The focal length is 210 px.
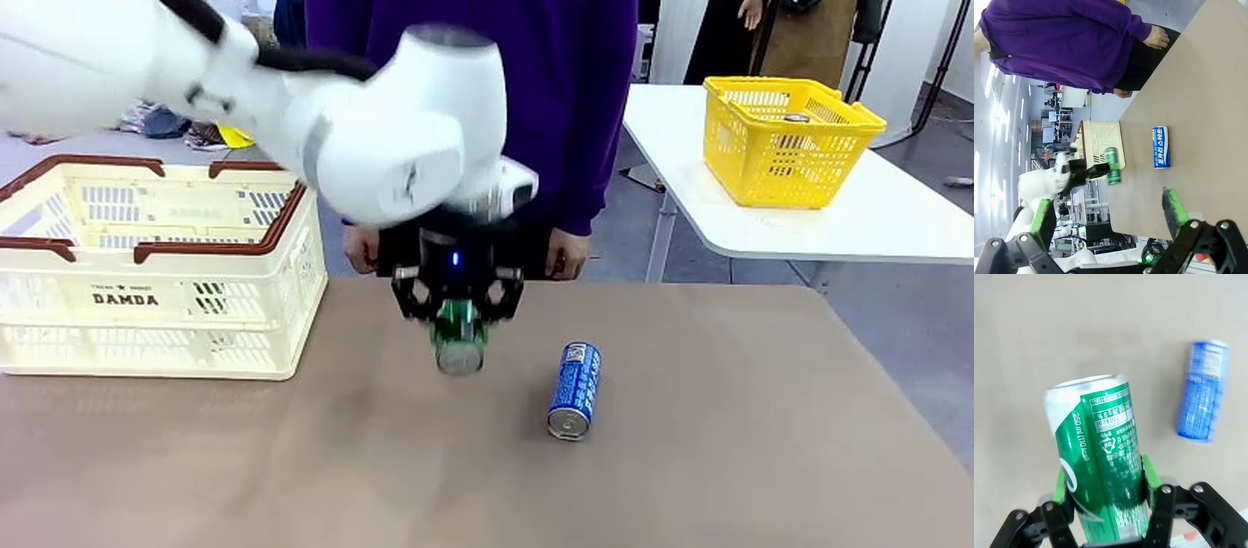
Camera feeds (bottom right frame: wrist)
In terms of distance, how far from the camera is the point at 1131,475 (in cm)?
11.3

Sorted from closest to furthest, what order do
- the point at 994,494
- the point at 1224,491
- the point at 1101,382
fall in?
the point at 1101,382 → the point at 994,494 → the point at 1224,491

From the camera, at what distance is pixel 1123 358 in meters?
0.268

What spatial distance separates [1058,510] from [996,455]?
0.238m

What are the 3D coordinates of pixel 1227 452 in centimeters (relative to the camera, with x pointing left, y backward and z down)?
(-21.1, -32.8, 7.3)

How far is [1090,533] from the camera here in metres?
0.117

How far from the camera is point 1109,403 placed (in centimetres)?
10.3

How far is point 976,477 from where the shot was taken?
0.283 m

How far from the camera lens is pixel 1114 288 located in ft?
0.796

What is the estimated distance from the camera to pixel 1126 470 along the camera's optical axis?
0.111 m

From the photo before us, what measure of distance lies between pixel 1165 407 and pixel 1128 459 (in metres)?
0.196

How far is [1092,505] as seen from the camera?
0.364 ft

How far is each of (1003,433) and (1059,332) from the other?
0.539 feet

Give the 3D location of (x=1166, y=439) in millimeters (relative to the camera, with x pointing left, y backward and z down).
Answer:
(-84, -305, 43)

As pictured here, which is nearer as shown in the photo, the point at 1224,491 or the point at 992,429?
the point at 992,429

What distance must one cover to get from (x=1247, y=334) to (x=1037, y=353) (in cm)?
33.2

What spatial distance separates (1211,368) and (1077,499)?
0.218 meters

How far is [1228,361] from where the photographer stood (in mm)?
286

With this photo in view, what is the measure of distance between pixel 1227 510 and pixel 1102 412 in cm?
8.0

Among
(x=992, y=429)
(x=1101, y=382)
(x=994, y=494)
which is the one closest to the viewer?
(x=1101, y=382)

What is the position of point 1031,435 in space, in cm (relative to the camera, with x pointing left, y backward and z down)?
(11.4, -27.8, 3.4)

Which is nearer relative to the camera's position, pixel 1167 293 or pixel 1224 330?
pixel 1167 293

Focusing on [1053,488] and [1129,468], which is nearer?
[1129,468]
